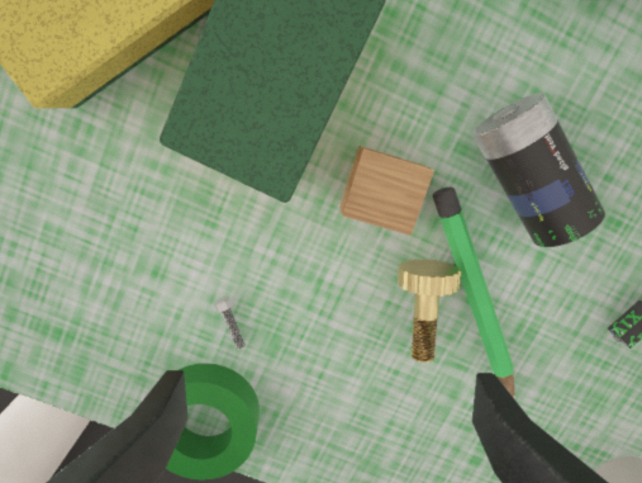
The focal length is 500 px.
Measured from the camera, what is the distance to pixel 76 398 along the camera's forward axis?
0.875ft

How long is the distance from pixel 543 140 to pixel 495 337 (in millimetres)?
102

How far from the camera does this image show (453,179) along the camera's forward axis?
9.55 inches

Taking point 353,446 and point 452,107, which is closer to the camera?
point 452,107

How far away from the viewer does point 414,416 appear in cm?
27.6

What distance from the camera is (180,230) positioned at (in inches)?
9.63

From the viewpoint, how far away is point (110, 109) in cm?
22.9

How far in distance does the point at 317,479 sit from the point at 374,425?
0.047m

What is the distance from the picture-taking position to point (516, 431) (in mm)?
96

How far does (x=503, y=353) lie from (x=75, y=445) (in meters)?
0.632

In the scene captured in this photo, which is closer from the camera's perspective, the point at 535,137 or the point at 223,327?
the point at 535,137

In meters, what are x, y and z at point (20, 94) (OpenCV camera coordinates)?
(-0.136, -0.066, 0.226)

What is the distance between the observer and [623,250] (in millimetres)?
255

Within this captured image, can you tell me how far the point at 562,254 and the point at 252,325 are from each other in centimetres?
16.2

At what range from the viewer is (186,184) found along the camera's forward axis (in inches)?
9.41

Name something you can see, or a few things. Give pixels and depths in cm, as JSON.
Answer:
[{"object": "pencil", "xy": [475, 284], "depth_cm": 24.6}, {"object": "battery", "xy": [540, 171], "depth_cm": 21.0}, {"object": "block", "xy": [385, 190], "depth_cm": 22.3}, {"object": "sponge", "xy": [266, 85], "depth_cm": 19.1}, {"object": "bolt", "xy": [428, 288], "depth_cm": 22.7}]

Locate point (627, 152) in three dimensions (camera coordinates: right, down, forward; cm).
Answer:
(14.8, -4.3, 24.2)

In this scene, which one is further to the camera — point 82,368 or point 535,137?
point 82,368
